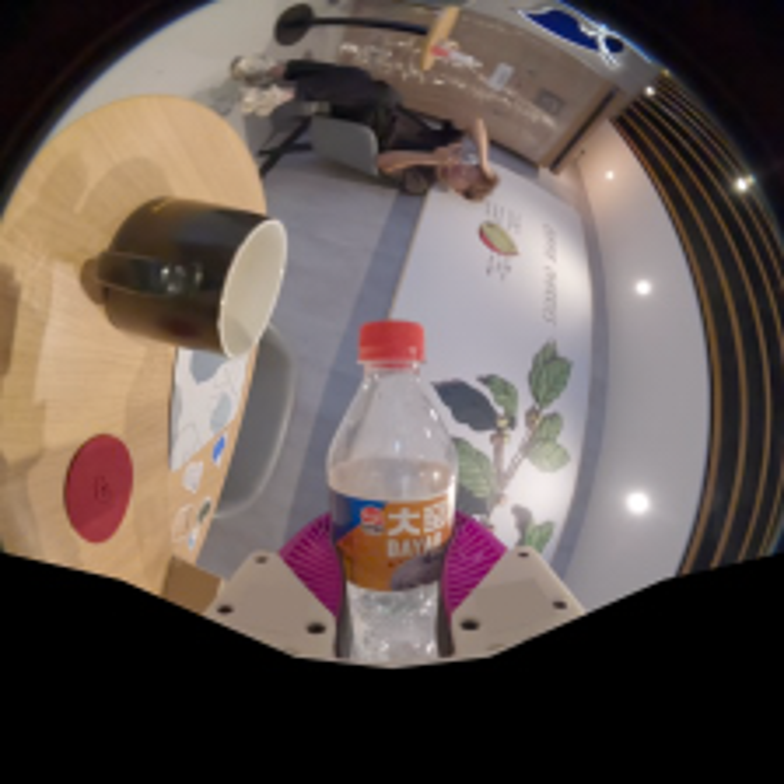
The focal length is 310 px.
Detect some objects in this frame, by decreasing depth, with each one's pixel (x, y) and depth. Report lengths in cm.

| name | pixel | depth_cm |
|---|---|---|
| gray chair | [351, 145] | 115.2 |
| gray chair | [271, 400] | 108.4 |
| black mug | [194, 274] | 11.4 |

